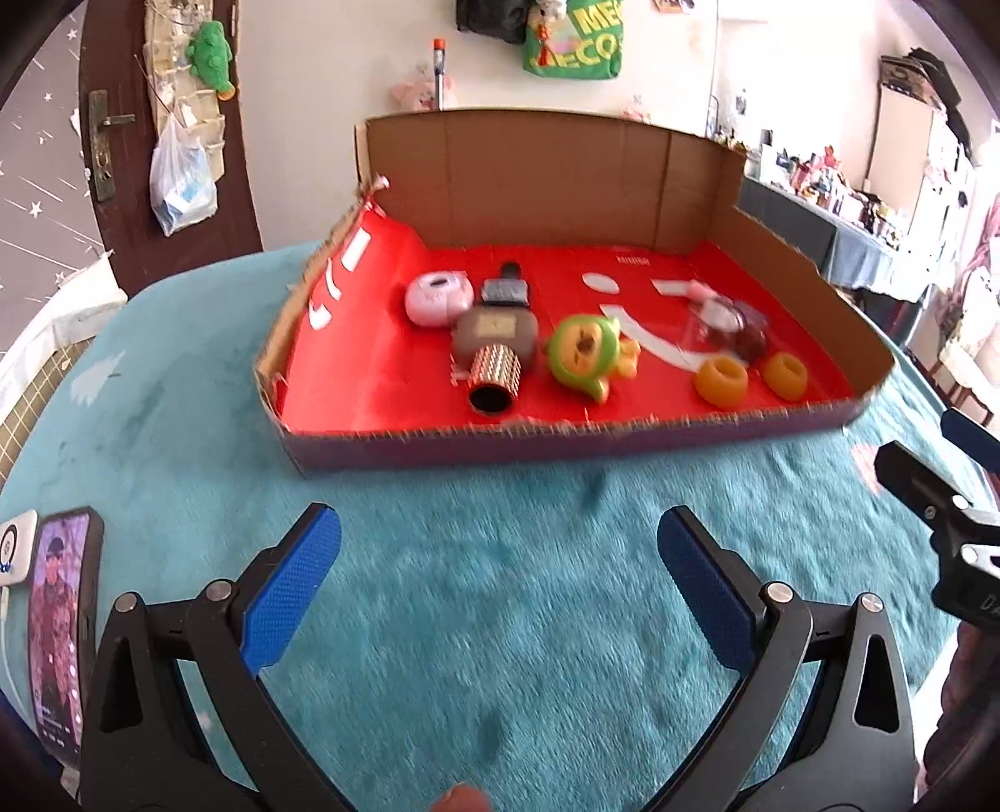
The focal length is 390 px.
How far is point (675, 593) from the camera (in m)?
0.133
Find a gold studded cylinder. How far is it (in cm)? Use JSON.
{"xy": [495, 380], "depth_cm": 18.4}
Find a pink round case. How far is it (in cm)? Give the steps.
Pixel: (436, 302)
Edges: (404, 299), (474, 299)
Size in the image = 474 − 404 = 70 px
Physical size ≈ 4.6 cm
Distance from the camera = focal length × physical size ÷ size in the image = 390 × 4.6 ÷ 70 = 25.6 cm
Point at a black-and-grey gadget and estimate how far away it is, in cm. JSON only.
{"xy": [504, 291], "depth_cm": 25.2}
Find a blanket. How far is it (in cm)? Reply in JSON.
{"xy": [469, 594], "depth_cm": 13.5}
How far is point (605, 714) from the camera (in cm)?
9.9
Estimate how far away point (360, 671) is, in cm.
10.9
